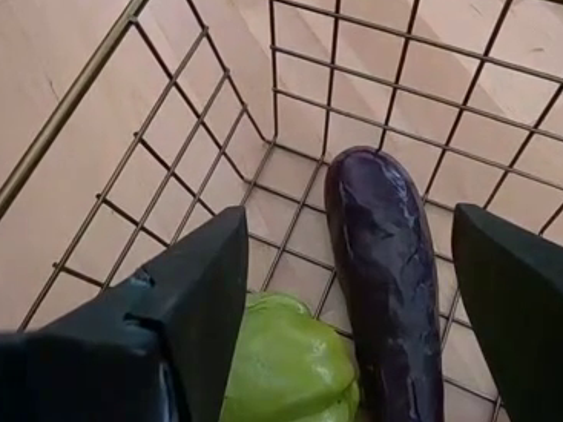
**If x increases rightward in the image, is the image x of the long dark purple eggplant seen at (388, 275) minus the image x of the pale green leafy vegetable seen at (275, 372) negative or positive?**
Positive

**If I drag the long dark purple eggplant seen at (388, 275) straight toward the pale green leafy vegetable seen at (275, 372), which way does it move in the image, right or left?**
Left

